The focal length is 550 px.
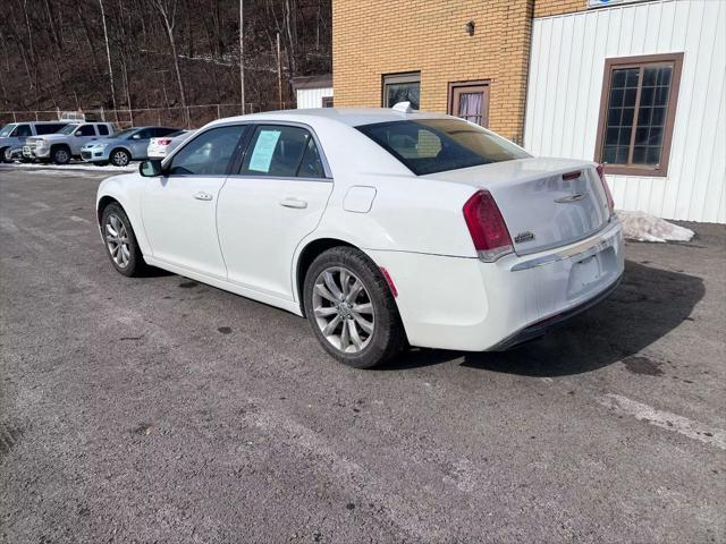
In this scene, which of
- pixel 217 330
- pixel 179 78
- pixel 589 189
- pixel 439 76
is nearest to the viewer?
pixel 589 189

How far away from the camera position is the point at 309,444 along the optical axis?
8.92ft

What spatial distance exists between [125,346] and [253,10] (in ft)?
172

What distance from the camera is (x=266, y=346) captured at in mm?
3918

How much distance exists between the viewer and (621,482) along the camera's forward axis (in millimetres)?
2391

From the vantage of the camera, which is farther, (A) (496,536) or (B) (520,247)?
(B) (520,247)

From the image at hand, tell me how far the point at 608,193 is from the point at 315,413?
2.40 metres

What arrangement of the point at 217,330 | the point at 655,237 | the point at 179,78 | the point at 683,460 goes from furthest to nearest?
the point at 179,78 → the point at 655,237 → the point at 217,330 → the point at 683,460

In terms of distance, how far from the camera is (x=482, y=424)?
2.86 meters

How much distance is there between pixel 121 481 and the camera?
8.11 feet

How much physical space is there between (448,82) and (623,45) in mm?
3470

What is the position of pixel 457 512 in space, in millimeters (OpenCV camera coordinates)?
(381, 971, 2229)

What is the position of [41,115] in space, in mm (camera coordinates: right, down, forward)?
(-23770, -11612, 40906)

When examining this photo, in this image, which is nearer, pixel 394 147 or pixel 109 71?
pixel 394 147

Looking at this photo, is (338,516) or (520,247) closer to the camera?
(338,516)

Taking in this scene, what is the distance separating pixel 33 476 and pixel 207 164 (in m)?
2.67

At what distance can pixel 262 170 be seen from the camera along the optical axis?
13.0ft

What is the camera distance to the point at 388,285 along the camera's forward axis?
318cm

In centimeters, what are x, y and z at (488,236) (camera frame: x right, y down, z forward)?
(64, -18, 281)

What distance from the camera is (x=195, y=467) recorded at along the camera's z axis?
2553 mm

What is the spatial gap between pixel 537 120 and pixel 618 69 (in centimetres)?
155

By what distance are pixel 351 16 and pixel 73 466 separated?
12.1m

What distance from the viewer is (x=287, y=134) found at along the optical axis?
3912 millimetres
